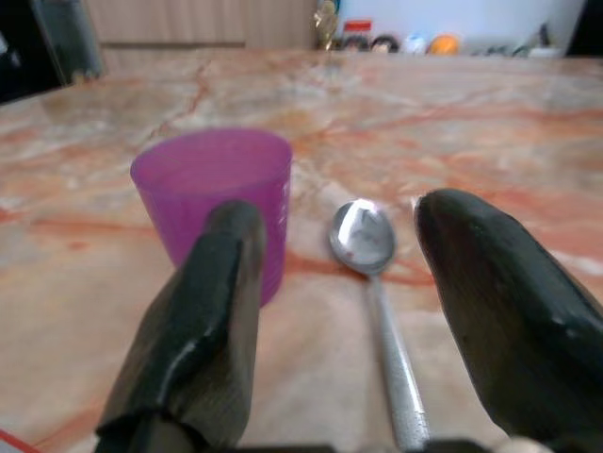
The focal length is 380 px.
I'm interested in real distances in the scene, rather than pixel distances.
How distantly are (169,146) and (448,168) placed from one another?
10.04 inches

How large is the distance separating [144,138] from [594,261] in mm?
442

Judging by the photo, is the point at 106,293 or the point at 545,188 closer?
the point at 106,293

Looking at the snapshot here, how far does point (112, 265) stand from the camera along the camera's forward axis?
250 millimetres

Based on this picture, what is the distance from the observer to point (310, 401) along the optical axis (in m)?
0.164

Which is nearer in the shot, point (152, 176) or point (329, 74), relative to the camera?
point (152, 176)

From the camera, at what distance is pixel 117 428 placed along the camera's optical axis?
0.066 m

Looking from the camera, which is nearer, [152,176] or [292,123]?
[152,176]

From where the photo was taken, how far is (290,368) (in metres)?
0.178

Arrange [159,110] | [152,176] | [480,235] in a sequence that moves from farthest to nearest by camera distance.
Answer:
[159,110], [152,176], [480,235]

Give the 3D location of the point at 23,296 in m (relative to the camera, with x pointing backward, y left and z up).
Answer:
(-0.228, 0.164, -0.045)

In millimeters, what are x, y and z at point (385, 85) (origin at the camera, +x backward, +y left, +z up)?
(-614, -143, 219)

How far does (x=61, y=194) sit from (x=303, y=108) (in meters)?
0.315

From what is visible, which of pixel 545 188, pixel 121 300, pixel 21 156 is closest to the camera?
pixel 121 300

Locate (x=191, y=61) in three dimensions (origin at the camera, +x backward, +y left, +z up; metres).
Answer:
(-0.849, 0.235, 0.355)

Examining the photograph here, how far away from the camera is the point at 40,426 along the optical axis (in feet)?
0.527

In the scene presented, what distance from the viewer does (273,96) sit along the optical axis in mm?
582

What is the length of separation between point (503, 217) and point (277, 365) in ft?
0.441

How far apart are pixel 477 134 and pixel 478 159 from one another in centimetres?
7.0

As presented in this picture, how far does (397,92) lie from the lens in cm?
57.4

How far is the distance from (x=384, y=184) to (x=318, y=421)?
0.217 meters

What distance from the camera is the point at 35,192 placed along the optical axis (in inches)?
13.51

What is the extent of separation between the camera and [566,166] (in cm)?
34.4
